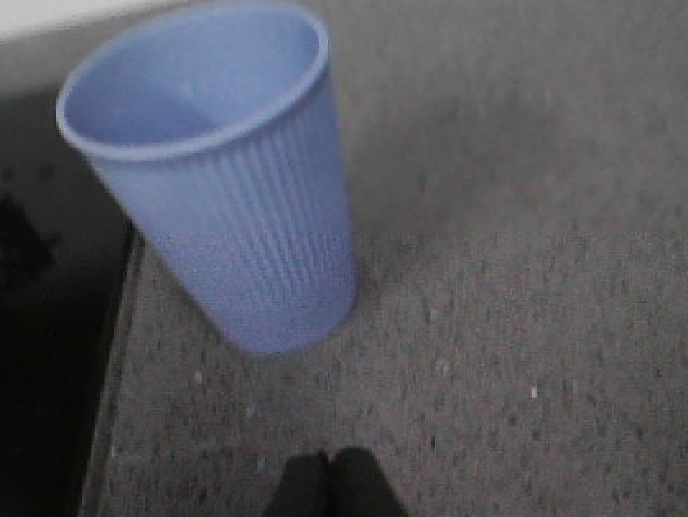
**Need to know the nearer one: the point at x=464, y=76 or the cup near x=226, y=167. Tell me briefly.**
The cup near x=226, y=167, I think.

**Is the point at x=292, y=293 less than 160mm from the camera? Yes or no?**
no

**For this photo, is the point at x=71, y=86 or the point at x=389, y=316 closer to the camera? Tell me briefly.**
The point at x=71, y=86 is nearer the lens.

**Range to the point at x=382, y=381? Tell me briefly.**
Maybe 277mm.

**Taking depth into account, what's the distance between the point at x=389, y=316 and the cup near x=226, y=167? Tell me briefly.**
~110mm

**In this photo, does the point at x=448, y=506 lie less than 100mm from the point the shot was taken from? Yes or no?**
no

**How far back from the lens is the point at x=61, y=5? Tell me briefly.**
The depth is 549mm.

